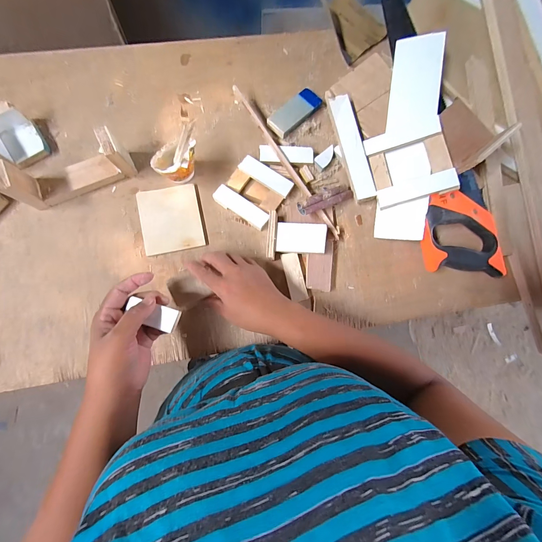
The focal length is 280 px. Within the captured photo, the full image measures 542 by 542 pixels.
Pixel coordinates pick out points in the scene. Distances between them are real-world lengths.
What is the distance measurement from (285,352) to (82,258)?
1.085ft

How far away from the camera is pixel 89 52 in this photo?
46.9 centimetres

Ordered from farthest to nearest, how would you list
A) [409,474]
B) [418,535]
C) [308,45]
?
[308,45], [409,474], [418,535]

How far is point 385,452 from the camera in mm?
194

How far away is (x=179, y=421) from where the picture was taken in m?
0.25

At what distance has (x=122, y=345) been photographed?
29.3 cm

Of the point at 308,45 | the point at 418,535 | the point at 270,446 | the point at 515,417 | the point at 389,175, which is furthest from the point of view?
the point at 515,417

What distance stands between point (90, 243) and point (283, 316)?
312 mm

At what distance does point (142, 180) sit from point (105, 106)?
0.444 ft

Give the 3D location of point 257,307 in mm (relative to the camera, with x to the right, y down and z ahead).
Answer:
(-17, 46, 358)

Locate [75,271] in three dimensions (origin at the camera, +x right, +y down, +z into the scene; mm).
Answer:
(-290, 0, 418)

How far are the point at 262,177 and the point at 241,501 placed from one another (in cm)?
40.1

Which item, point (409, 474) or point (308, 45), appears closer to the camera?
point (409, 474)

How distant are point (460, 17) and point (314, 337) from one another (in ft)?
1.96

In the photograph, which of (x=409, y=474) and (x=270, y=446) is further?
(x=270, y=446)

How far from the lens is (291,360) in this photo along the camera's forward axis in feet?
1.19

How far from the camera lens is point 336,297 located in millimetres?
446

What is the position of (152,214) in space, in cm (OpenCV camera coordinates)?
(-18.2, -8.6, 43.5)

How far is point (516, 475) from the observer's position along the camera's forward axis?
0.20 metres

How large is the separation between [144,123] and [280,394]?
45.5 centimetres

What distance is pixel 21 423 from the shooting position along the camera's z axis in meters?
1.07

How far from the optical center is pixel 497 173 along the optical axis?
0.45 m

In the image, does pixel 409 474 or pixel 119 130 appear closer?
pixel 409 474
